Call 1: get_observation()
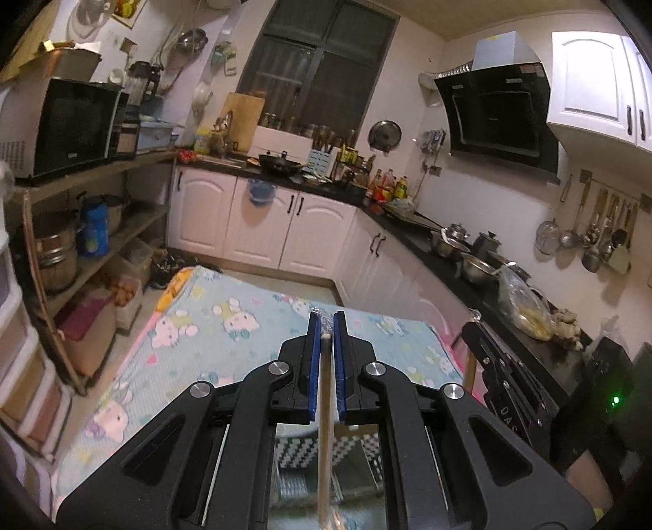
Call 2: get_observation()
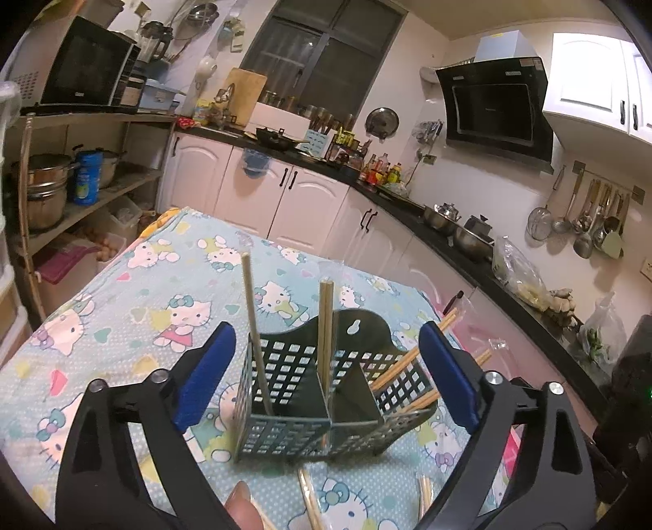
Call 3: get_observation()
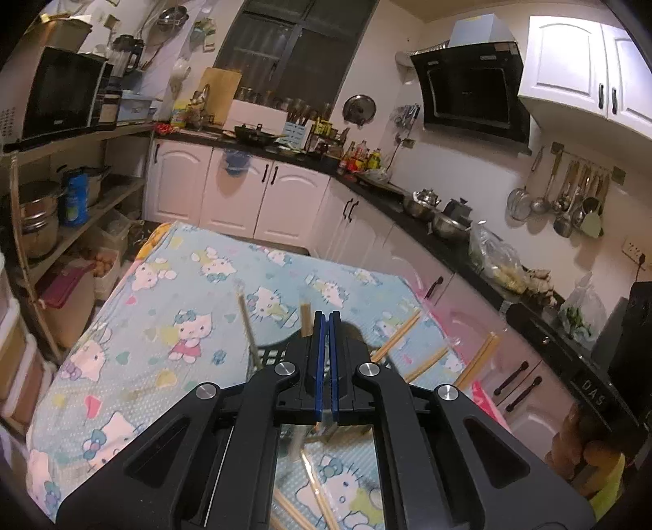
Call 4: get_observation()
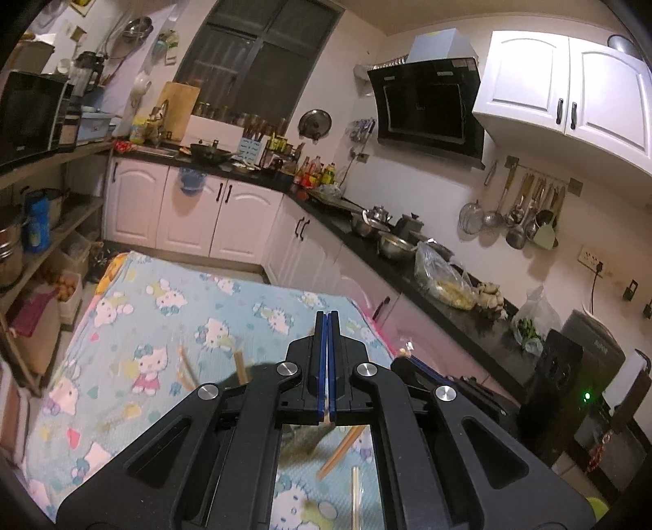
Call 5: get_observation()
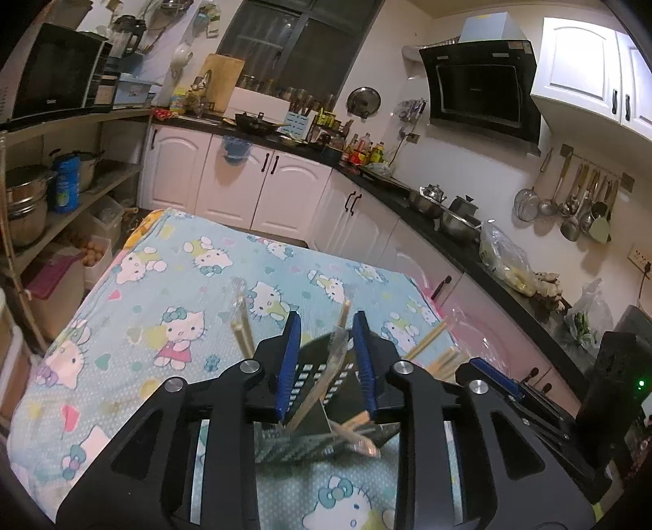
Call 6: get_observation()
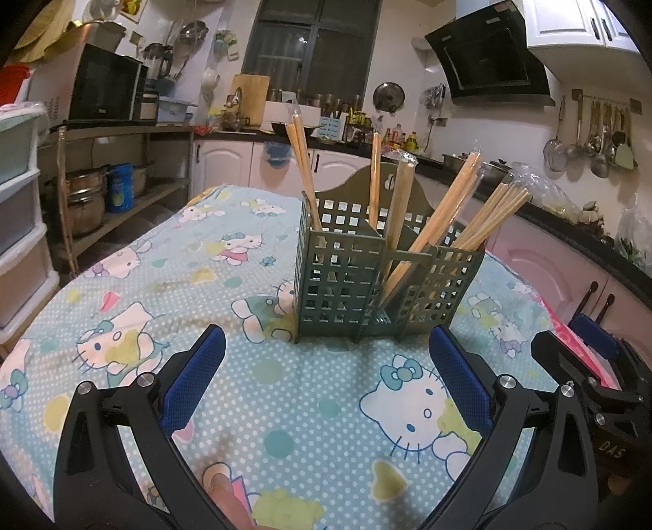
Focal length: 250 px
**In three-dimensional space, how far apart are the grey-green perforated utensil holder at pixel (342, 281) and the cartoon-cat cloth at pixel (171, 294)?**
18.9cm.

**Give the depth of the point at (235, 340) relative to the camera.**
20.8cm.

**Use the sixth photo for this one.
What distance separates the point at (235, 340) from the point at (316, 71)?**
244.8cm.

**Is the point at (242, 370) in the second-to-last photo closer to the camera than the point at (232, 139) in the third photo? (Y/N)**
Y.

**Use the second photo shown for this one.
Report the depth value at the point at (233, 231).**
61.7cm.

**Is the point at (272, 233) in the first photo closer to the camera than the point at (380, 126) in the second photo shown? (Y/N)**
Y.

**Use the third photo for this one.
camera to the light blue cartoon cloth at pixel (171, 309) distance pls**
38.0cm.

